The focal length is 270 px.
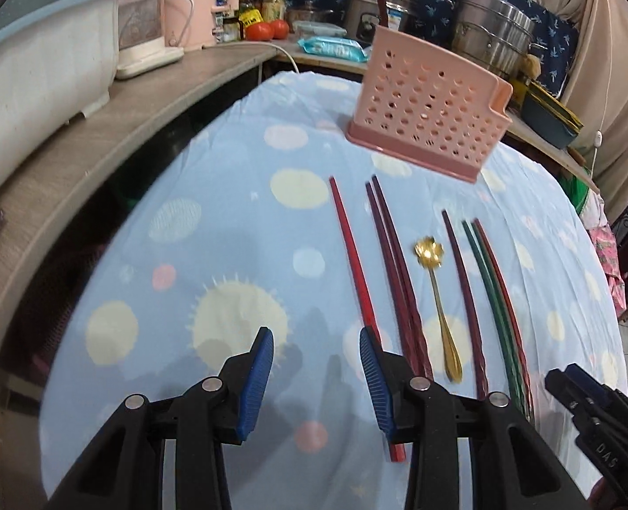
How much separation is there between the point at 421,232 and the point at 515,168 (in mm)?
350

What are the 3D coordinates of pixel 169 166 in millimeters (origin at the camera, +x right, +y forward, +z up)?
(-151, 243, 93)

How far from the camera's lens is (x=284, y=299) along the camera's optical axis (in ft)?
0.57

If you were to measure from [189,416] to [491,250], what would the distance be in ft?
0.91

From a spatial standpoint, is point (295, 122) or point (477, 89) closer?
point (477, 89)

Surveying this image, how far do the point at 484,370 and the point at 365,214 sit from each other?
163 millimetres

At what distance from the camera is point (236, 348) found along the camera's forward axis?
0.494 feet

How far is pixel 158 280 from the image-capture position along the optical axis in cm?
16.7

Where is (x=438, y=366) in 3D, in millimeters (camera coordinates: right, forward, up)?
(86, 160, -76)

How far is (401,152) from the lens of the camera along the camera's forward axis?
0.29 m

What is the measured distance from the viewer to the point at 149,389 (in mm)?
125

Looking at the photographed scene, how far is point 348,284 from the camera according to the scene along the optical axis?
0.619 ft

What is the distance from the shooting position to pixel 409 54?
20.2 cm

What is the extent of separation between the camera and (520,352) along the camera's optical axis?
168 mm

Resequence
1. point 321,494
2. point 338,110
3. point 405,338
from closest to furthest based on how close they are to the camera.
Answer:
point 321,494, point 405,338, point 338,110

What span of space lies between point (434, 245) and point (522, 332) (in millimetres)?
119

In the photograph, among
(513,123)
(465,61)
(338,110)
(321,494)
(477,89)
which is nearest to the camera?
(321,494)

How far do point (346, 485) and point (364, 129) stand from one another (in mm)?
330

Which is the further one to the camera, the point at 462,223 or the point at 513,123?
the point at 513,123

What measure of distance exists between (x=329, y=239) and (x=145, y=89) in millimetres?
343

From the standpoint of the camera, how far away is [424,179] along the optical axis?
0.28 metres

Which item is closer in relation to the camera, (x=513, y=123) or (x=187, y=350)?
(x=187, y=350)

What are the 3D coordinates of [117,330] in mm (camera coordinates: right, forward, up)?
(-132, 141, -50)
